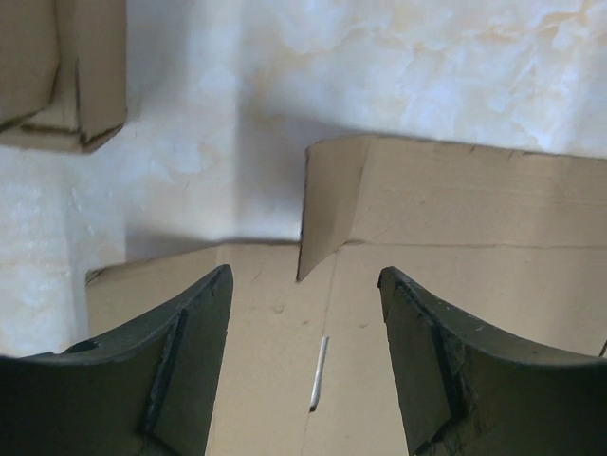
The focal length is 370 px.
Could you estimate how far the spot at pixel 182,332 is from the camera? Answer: ~0.092 m.
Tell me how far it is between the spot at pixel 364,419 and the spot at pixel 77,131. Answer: ~0.250 m.
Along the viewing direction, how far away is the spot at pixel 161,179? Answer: ~0.166 m.
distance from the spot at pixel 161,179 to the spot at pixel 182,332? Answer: ~0.095 m.
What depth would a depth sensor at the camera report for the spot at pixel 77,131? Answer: ~0.099 m.
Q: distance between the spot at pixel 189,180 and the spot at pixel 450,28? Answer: ~0.143 m.
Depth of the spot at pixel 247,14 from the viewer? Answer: ~0.151 m.
